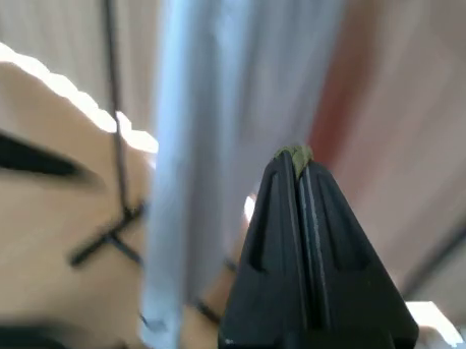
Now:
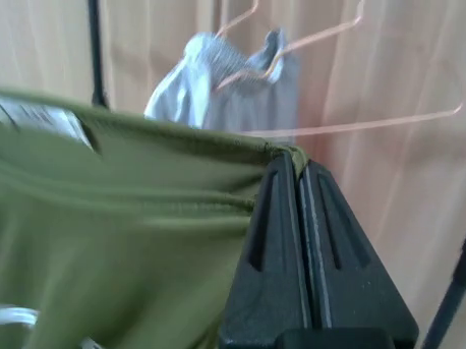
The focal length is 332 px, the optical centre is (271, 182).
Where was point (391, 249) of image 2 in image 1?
[420, 150]
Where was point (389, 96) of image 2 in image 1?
out of view
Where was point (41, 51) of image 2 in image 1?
out of view
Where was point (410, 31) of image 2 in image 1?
out of view
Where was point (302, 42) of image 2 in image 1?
out of view
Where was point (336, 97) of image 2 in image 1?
out of view
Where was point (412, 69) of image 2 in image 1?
out of view
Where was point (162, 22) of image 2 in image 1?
out of view
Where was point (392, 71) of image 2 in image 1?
out of view
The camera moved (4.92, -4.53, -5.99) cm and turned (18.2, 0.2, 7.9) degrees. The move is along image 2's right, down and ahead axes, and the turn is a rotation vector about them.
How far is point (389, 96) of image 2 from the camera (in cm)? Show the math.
In image 1: out of view, so can't triangulate
Depth ≈ 65.5 cm
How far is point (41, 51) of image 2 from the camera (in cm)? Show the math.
In image 1: out of view, so can't triangulate
Depth ≈ 90.4 cm
